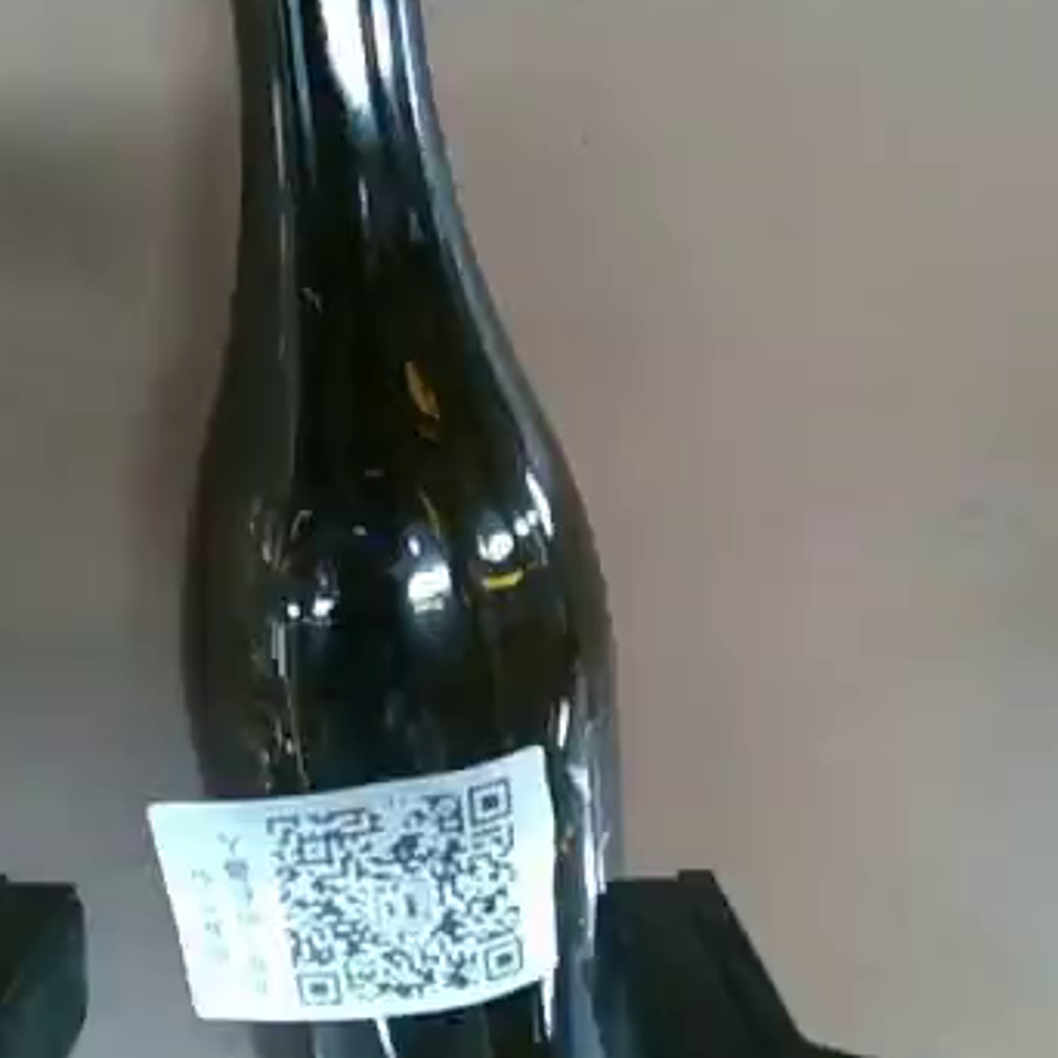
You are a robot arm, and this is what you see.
What size is the white label along its longest edge? Use a full sentence.
The actual length of the white label is close to 2.7 inches.
